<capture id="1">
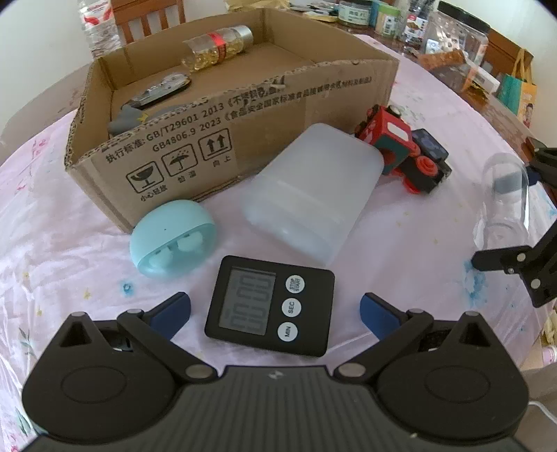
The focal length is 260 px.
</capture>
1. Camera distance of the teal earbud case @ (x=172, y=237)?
I'd say 0.144 meters.
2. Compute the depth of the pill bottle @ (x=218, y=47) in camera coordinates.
The depth is 0.241 meters.
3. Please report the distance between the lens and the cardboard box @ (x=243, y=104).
Roughly 0.135 meters from the viewpoint.
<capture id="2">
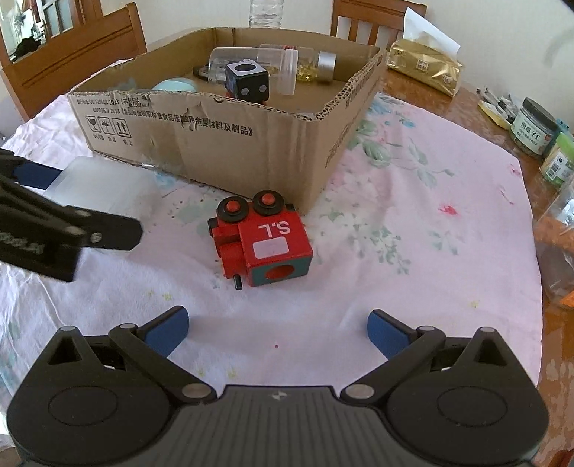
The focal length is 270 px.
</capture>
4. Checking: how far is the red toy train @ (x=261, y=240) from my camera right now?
0.145 meters from the camera.
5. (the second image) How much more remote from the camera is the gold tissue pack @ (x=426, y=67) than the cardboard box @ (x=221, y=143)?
That's about 0.202 meters.
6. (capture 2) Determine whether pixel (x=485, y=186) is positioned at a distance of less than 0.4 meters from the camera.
yes
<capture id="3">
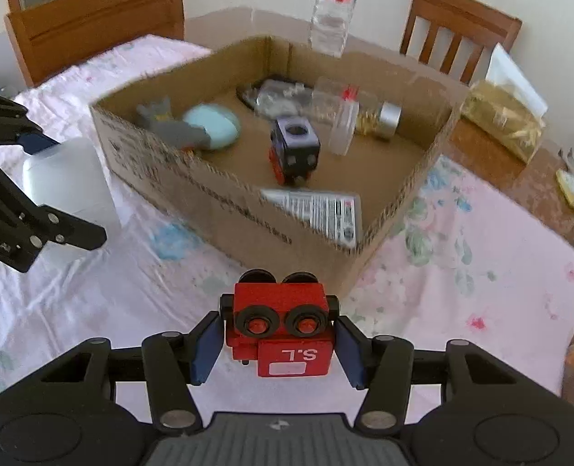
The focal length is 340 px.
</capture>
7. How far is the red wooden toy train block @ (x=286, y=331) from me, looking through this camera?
It's 0.123 meters away.
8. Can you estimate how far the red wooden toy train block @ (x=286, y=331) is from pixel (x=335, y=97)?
I'd say 0.260 meters.
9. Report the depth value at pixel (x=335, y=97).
0.314 meters.
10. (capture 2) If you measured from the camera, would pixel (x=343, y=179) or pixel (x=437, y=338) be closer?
I'd say pixel (x=437, y=338).
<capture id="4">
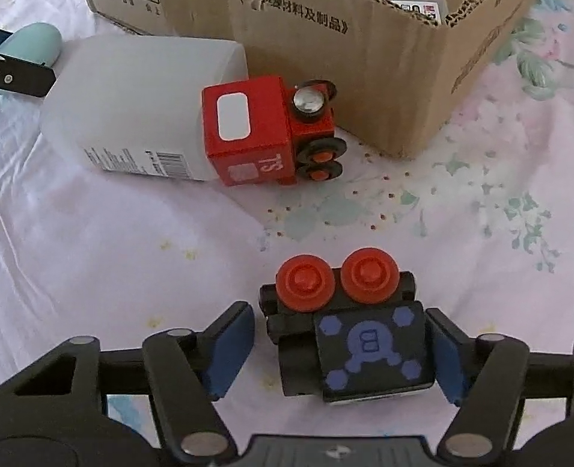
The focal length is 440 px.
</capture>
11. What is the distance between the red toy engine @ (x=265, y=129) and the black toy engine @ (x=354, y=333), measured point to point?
Close to 0.071 meters.
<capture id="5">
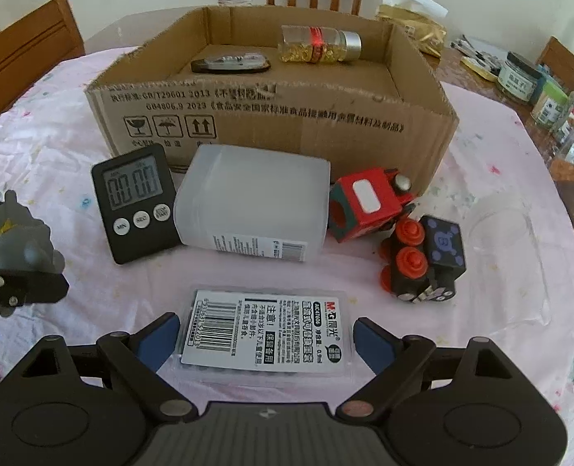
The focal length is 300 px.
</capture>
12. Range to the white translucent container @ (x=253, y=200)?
I'd say 0.159 meters.
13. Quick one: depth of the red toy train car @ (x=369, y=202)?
It's about 0.151 meters away.
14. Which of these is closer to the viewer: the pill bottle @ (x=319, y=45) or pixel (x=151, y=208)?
Looks like pixel (x=151, y=208).
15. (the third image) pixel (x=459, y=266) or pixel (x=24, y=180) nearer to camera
Pixel (x=24, y=180) is nearer.
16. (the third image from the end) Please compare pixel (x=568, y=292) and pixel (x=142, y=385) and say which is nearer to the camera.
pixel (x=142, y=385)
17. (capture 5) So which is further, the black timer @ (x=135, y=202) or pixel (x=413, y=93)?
Pixel (x=413, y=93).
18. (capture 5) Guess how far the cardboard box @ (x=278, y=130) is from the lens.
The cardboard box @ (x=278, y=130) sits about 0.183 meters away.
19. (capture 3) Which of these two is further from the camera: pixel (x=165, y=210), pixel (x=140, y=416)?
That would be pixel (x=165, y=210).
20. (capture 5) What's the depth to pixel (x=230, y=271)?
It's roughly 0.177 meters from the lens.
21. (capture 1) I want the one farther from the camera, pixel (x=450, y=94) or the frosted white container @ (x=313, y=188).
Farther: pixel (x=450, y=94)
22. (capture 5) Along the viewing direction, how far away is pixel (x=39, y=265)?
I'd say 0.114 meters.
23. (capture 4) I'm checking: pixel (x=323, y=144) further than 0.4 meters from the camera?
no
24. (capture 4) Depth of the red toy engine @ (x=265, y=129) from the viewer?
It's roughly 0.146 meters from the lens.
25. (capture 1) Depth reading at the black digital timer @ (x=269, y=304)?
Depth: 0.139 meters.
